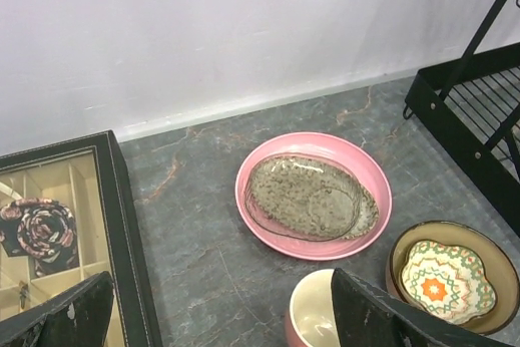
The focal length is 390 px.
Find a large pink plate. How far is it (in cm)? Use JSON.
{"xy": [319, 145], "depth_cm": 55.4}
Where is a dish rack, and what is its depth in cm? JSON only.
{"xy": [477, 104], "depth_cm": 61.0}
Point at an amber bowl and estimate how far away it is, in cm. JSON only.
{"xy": [502, 275], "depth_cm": 40.7}
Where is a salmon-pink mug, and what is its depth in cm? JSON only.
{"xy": [311, 325], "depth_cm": 41.9}
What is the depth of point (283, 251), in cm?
46.1
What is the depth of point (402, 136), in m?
0.584
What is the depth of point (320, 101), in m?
0.624
